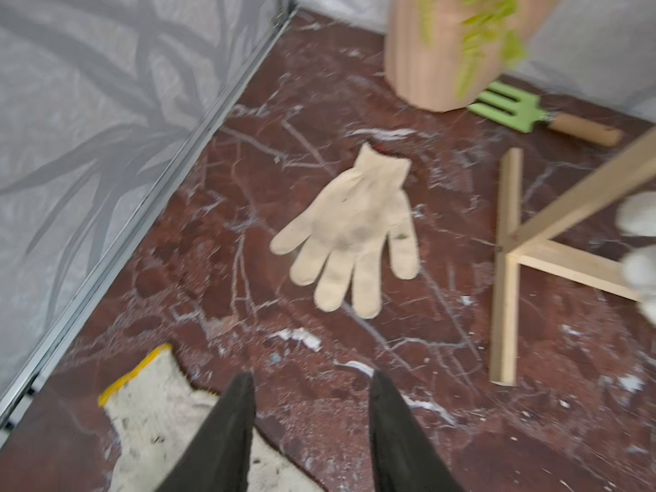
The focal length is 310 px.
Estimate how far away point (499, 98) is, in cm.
46.8
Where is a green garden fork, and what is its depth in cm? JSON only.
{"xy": [507, 105], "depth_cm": 46.2}
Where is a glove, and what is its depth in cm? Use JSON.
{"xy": [359, 211], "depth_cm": 38.1}
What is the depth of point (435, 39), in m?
0.32
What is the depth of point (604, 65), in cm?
47.0
